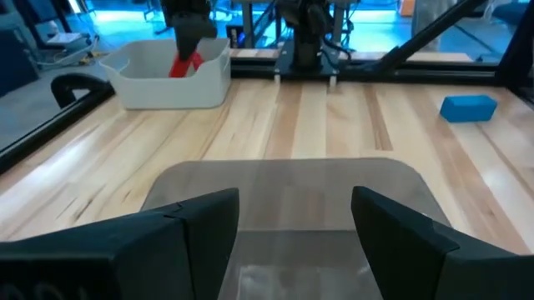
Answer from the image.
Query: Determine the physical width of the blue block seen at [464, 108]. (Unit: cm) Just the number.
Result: 3.7
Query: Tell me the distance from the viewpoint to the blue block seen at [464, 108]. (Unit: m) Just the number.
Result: 0.386
